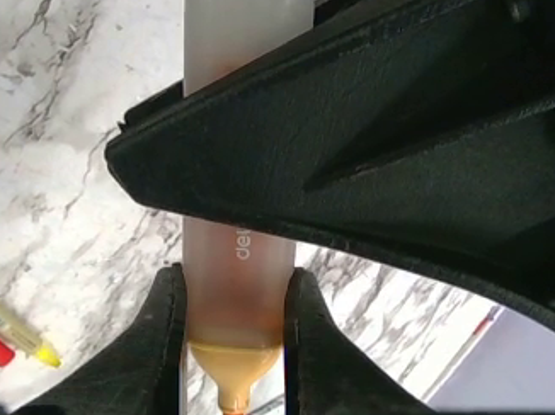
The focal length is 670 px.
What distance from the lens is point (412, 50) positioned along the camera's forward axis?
0.11 metres

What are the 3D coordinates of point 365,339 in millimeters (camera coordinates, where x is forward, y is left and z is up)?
(616, -80, -121)

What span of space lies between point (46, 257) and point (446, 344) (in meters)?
0.51

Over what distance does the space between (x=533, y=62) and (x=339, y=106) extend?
0.03 meters

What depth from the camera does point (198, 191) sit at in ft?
0.40

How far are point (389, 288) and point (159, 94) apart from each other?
19.21 inches

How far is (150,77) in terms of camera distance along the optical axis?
34.2 cm

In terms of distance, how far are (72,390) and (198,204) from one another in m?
0.05

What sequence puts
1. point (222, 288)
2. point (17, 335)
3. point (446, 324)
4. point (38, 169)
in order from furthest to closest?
1. point (446, 324)
2. point (17, 335)
3. point (38, 169)
4. point (222, 288)

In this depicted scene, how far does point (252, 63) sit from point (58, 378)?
33.8 cm

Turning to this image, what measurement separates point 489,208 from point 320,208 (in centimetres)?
3.0

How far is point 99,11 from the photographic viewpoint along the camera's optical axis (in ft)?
1.01

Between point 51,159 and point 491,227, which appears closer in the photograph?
point 491,227

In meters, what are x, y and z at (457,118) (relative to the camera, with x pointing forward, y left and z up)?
(0.112, -0.030, 0.015)

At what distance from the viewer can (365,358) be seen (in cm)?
9.2

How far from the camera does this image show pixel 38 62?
301mm

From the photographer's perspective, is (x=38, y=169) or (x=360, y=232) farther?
(x=38, y=169)

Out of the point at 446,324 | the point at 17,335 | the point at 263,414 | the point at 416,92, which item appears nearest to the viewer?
the point at 416,92

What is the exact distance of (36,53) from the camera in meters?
0.30

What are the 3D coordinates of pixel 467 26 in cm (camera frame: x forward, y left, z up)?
(10.5, -3.0, 2.9)

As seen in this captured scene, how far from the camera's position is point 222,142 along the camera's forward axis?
116 mm

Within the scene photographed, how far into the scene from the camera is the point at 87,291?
0.38 metres

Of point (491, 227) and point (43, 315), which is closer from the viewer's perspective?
point (491, 227)
